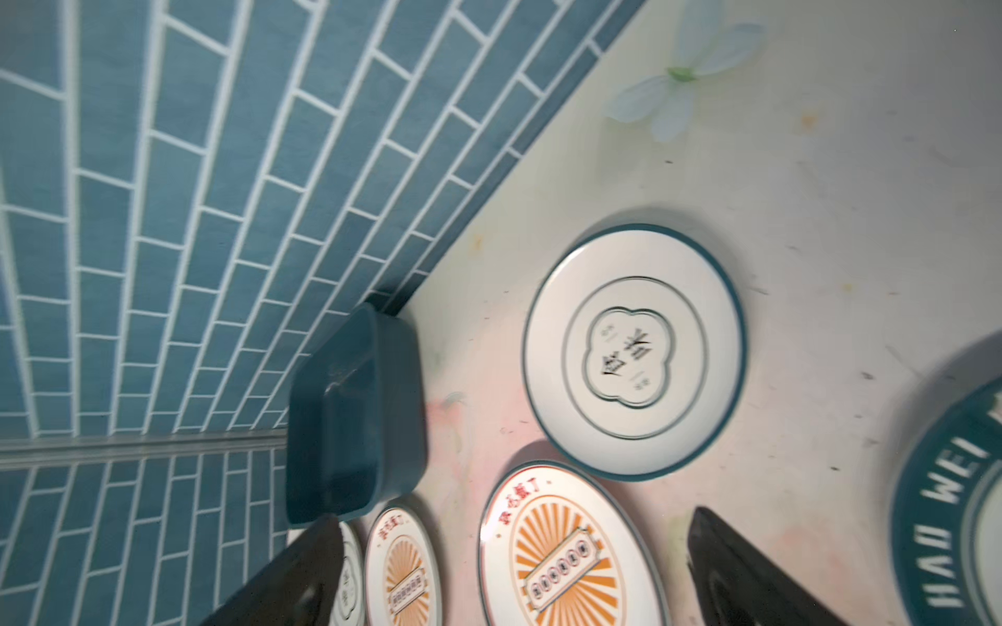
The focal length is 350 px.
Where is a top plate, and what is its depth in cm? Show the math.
Pixel: (634, 327)
Opposite edges: (565, 452), (705, 250)
Span in the image = √((705 − 565)² + (452 − 250)²) = 246 px
Real span ≈ 18.7 cm
Depth = focal length × real span / span in the image = 350 × 18.7 / 246 = 26.6 cm
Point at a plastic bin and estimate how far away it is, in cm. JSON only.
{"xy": [356, 457], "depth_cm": 58.2}
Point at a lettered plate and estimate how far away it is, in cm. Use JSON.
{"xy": [565, 568], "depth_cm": 29.7}
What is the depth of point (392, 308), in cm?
59.0
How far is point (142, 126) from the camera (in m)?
0.295
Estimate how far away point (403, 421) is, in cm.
42.9
